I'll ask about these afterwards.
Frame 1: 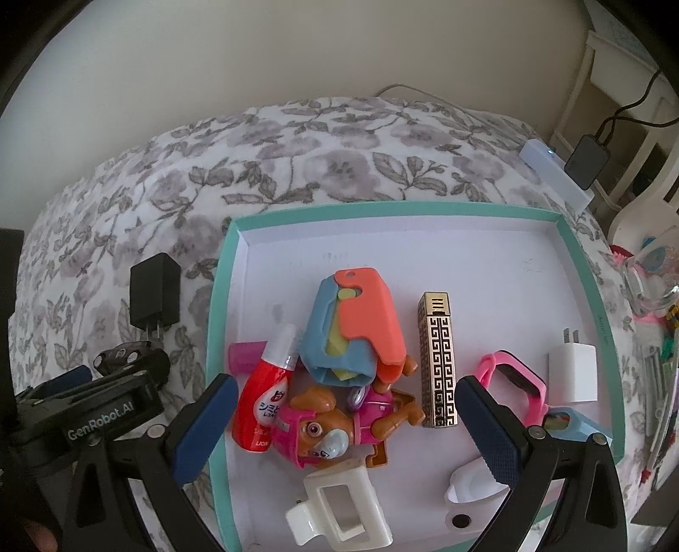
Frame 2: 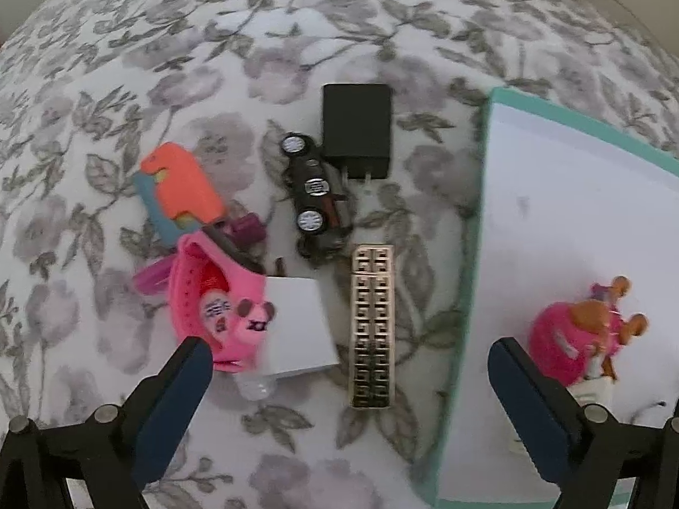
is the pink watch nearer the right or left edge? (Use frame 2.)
left
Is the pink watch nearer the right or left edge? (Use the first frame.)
right
